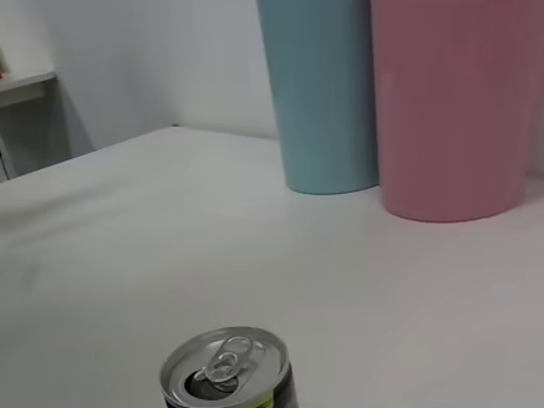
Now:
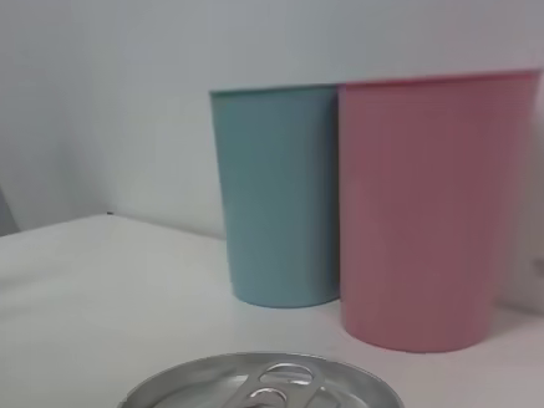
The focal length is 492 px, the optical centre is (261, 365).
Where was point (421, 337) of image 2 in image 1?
[450, 208]
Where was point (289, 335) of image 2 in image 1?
[333, 216]
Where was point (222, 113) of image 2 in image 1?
[266, 8]
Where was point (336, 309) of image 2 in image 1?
[378, 191]
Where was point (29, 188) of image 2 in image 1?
[100, 107]
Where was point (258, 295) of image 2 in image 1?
[307, 184]
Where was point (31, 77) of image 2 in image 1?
out of view
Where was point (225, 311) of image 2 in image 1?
[279, 201]
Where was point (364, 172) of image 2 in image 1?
[393, 52]
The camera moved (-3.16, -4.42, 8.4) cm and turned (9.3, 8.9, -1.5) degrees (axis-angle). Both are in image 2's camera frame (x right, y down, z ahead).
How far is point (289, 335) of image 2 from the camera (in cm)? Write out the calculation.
Same point in image 1: (333, 216)
Lens distortion: small
With the camera's turn undone = (333, 216) rotated by (-9.3, -8.9, 1.5) degrees = (257, 302)
Shift in y = 302 - 335 = -33 px
Pixels from centre = 302 - 365 = -63 px
Depth = (focal length * move down - pixels from centre * move ahead) / shift = (492 * (-4.42) - (-63) * 8.4) / (-33) = (-2174.64 - (-529.2)) / (-33) = -1645.44 / (-33) = 49.9 cm
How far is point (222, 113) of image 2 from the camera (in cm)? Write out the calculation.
Same point in image 1: (266, 8)
Lens distortion: too large to triangulate
Depth: about 47.8 cm
